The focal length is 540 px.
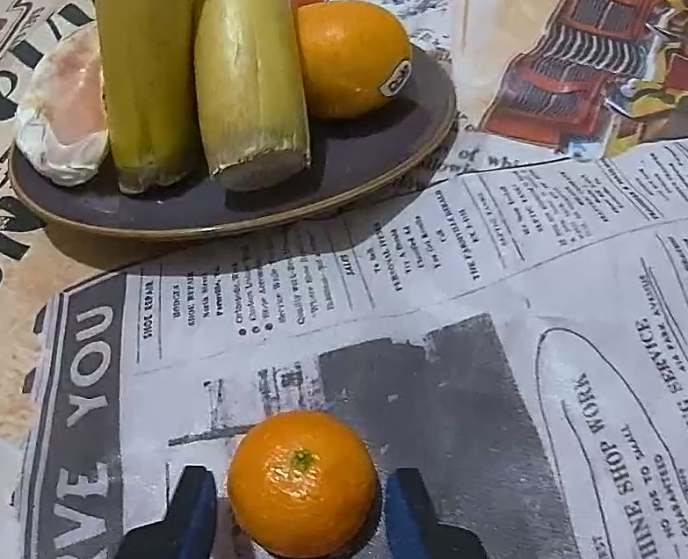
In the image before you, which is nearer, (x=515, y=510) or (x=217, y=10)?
(x=515, y=510)

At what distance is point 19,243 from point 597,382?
0.717 ft

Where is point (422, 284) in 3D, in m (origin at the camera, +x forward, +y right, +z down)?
(0.167, 0.024, 0.001)

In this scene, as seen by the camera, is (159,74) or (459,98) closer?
(159,74)

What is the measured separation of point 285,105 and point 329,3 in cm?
7.5

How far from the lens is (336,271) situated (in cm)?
17.2

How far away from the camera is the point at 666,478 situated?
119 mm

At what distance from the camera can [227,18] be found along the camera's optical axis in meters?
0.166

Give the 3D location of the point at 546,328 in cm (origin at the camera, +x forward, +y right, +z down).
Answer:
(15.2, 6.0, 1.3)

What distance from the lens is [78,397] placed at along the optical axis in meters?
0.146

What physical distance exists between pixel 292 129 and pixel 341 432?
9.8 centimetres

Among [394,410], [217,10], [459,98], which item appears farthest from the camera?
[459,98]

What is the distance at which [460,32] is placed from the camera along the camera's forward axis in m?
0.267

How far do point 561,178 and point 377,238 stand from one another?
75 millimetres

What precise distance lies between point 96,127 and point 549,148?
17.6 centimetres

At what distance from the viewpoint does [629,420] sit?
0.429ft

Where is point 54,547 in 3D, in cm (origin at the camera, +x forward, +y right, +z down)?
(11.4, -7.5, 6.8)

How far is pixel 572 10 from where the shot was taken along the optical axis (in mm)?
282

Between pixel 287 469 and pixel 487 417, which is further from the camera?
pixel 487 417

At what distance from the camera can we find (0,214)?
0.685 ft

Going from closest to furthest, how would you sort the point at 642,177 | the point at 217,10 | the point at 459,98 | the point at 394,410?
the point at 394,410, the point at 217,10, the point at 642,177, the point at 459,98

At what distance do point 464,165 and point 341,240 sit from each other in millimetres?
57

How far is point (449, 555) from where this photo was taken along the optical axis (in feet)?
0.272
